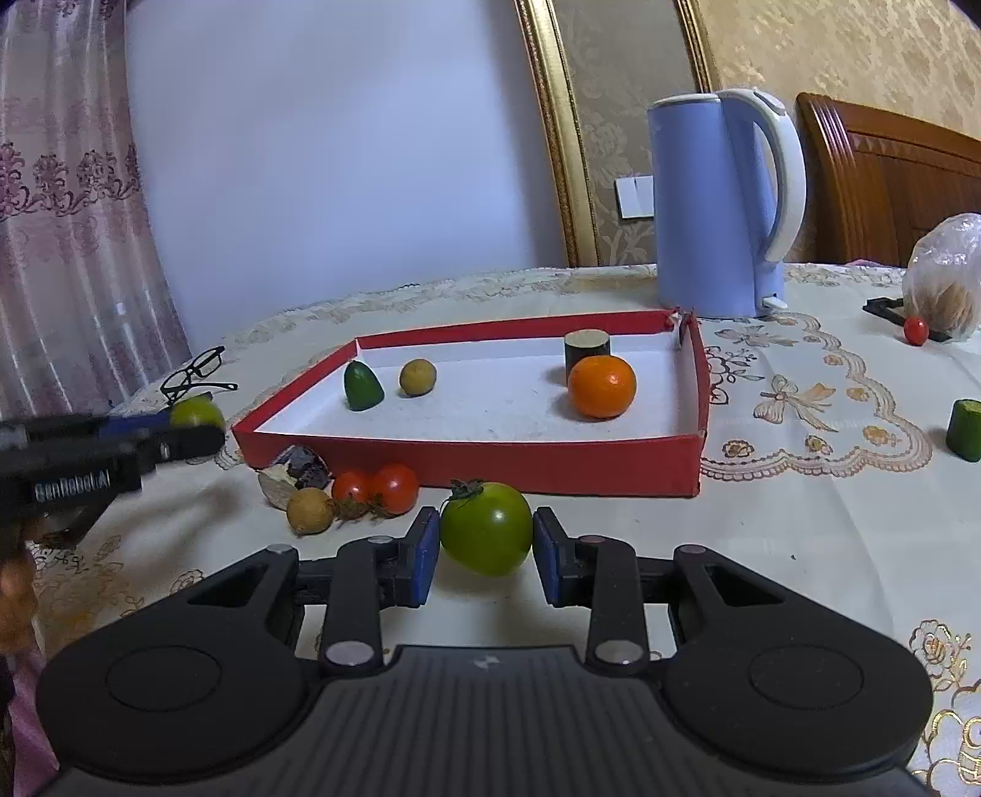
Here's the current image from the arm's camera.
Q1. Planning a pinch grasp on the orange citrus fruit at pixel (601, 385): how wide is it? Roughly is fine.
A1. 4 centimetres

Q2. If I'm looking through this camera, how far away is the pale blue electric kettle? Roughly is fine.
A2. 37 centimetres

Q3. Please report the distance between the lens and the orange citrus fruit at pixel (601, 385). Roughly is fine.
A3. 27 centimetres

Q4. What distance is there between the dark green pointed fruit at pixel (362, 388) and the pale blue electric kettle at pixel (727, 236)? Roughly is fine.
A4. 36 centimetres

Q5. Please determine how far apart the orange citrus fruit at pixel (601, 385) and the small tan round fruit at pixel (308, 510) are. Roughly is fine.
A5. 18 centimetres

